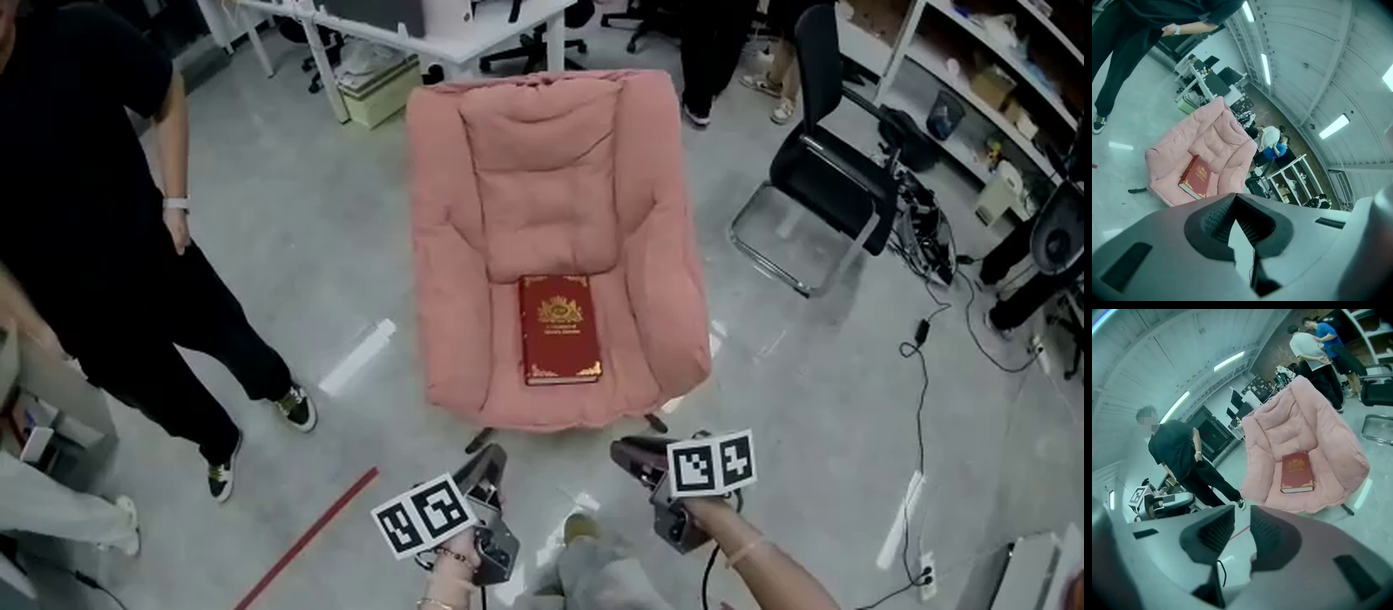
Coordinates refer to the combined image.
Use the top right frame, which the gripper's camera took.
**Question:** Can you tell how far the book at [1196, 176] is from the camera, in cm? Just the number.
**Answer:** 47.7

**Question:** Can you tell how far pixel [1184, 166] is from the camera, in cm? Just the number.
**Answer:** 47.5

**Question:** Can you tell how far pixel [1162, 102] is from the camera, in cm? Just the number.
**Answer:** 112.8

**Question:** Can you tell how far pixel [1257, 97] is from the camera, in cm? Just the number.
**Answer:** 393.9

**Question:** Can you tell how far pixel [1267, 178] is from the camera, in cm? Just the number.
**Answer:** 296.5

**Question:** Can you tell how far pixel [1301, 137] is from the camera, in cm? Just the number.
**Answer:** 322.1

